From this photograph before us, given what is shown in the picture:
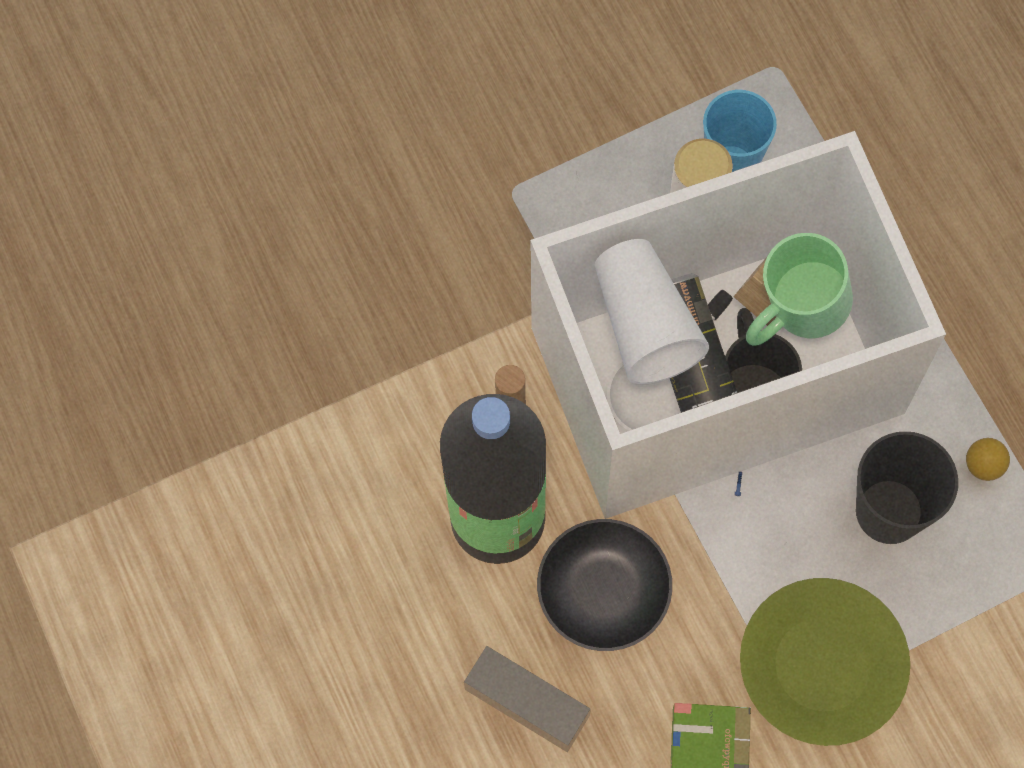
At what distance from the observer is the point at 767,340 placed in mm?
1995

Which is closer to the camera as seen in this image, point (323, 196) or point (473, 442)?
point (473, 442)

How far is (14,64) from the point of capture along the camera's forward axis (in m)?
3.134

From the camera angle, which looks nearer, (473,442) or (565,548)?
(473,442)

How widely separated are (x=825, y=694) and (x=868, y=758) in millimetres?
68

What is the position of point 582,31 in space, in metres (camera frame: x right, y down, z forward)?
(0.101, -0.506, 3.140)

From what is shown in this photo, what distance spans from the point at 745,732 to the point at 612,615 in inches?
6.37

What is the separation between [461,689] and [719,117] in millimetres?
592

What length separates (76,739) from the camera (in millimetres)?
2824

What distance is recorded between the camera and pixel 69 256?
3038 mm

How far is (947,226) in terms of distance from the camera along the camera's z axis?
3.037 m

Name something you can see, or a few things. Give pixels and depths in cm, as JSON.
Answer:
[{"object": "cup", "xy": [904, 486], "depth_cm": 202.6}, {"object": "ball", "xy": [987, 459], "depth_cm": 199.8}]

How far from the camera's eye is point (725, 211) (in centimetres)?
194.5

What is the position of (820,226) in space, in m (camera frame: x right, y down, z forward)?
(0.292, -0.149, 2.071)

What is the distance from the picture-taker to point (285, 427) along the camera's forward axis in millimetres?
2058

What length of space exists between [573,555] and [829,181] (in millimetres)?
411

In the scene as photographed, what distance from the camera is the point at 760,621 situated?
197.5 centimetres

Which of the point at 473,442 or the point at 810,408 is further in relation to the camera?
the point at 810,408
